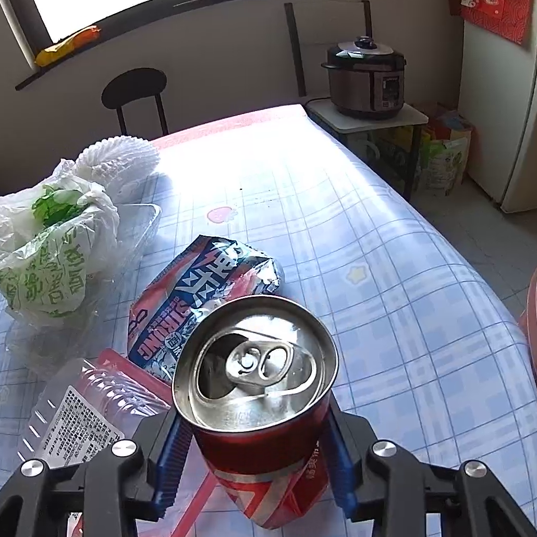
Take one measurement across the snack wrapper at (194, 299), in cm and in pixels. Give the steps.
Real size ≈ 11.9 cm
Edge pixels: (127, 355), (257, 249)
Size in pixels = √((257 - 127)² + (355 - 249)²) = 168 px
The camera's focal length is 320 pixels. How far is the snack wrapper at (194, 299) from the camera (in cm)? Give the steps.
Distance from the camera = focal length · real size / size in pixels = 320 · 11.9 / 168 = 22.7 cm
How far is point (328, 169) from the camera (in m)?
0.289
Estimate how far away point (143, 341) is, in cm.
21.4
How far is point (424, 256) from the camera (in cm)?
19.1
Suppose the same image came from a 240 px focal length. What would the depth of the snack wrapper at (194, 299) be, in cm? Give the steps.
Distance from the camera = focal length · real size / size in pixels = 240 · 11.9 / 168 = 17.0 cm
